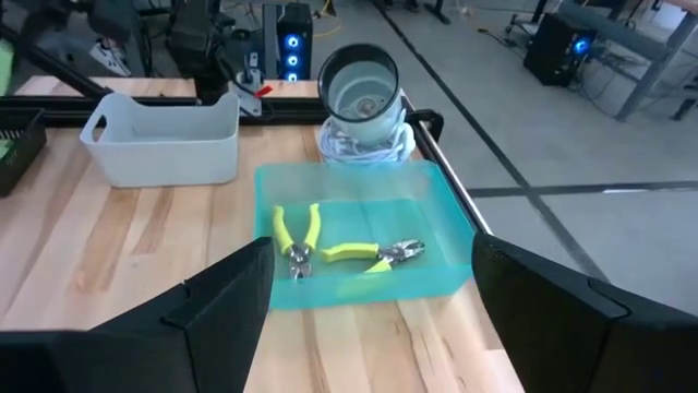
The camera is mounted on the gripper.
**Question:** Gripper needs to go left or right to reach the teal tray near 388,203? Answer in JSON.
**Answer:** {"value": "right"}

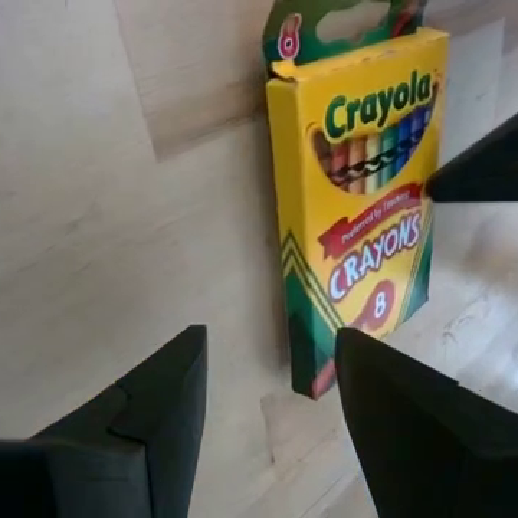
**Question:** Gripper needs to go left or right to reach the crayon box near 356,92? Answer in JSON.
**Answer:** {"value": "right"}

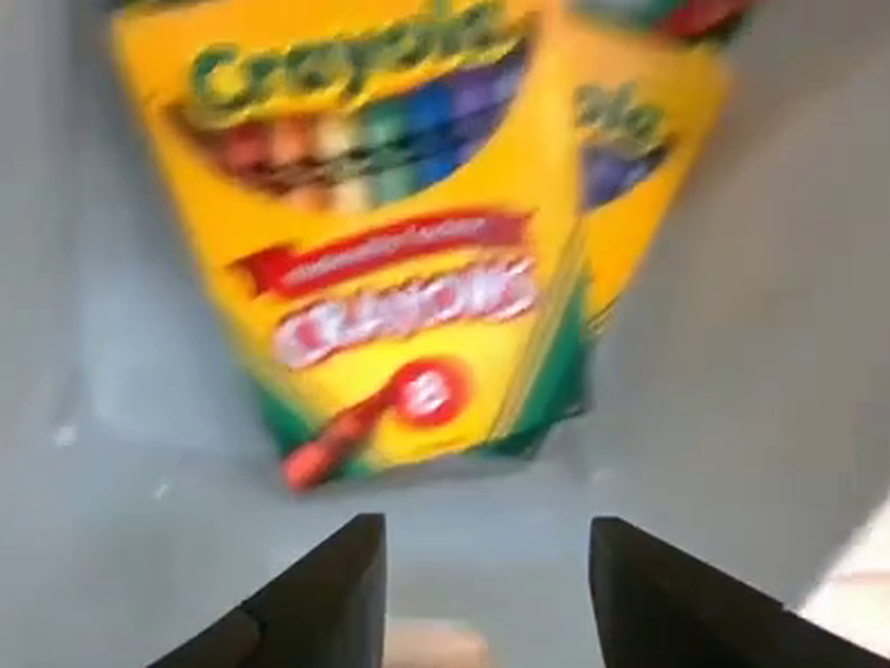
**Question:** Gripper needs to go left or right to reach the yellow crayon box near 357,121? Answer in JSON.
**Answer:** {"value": "left"}

